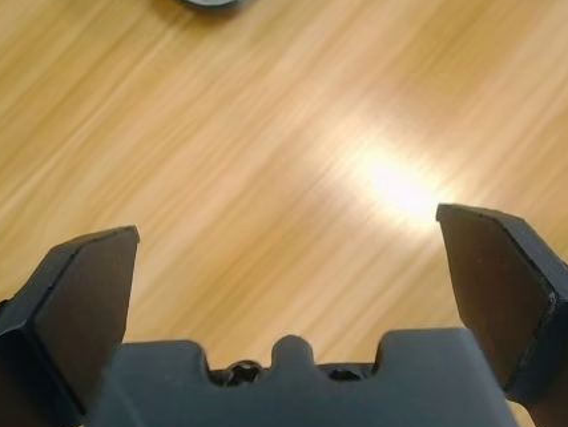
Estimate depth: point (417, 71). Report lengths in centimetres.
~27.4 cm
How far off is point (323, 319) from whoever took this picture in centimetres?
~26.1 cm
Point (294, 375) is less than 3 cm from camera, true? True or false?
false
